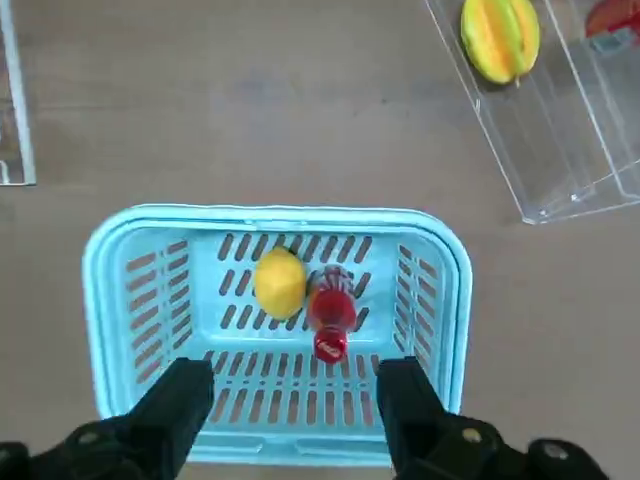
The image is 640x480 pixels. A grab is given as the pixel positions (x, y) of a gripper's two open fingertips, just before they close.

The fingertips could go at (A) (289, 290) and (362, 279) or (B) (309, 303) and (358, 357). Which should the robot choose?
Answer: B

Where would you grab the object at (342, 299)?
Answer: [[301, 306], [364, 352]]

